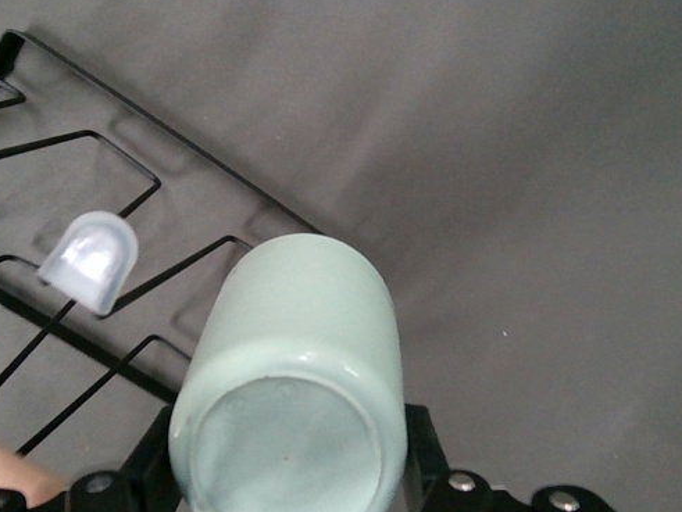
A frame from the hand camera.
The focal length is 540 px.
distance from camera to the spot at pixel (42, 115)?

26.7 cm

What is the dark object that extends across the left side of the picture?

A black wire rack

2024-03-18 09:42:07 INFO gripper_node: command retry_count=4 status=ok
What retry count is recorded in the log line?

4

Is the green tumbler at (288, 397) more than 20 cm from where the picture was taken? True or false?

false

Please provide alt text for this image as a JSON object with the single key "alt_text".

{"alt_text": "A gripper holding a pale green cup beside a black wire rack on a grey surface"}

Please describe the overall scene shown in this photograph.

A pale green cup is held between the black jaws of a gripper, with its base facing the camera. Behind it, a black wire rack rests on a plain grey surface, and a small translucent white object sits on the rack.

